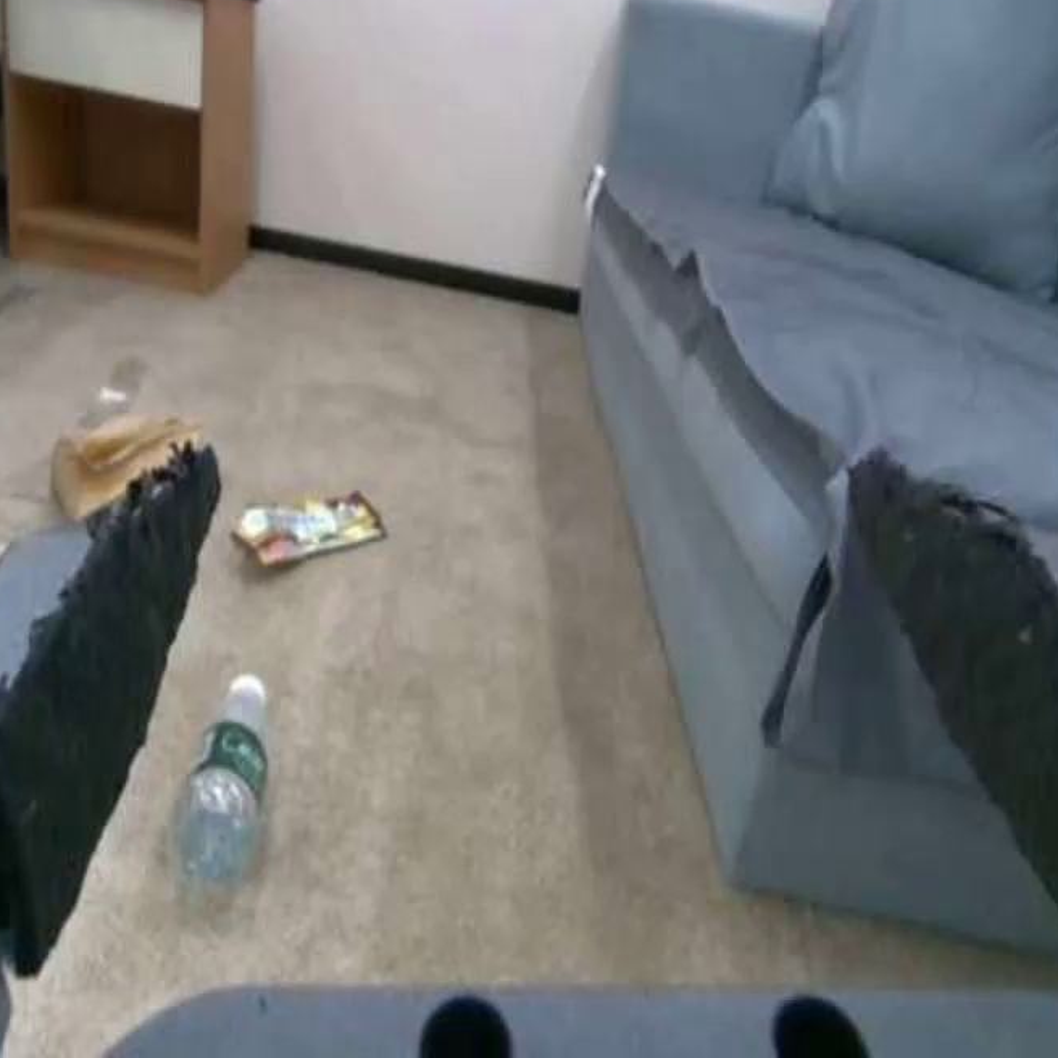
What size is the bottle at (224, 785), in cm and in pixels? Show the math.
Actual size ≈ 16.0 cm
Endpoints: (211, 883), (239, 677)
Size in pixels = √((239 − 211)² + (883 − 677)²) = 208 px
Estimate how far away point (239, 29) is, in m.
1.66
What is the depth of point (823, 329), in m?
0.70
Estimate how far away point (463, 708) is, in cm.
75.6
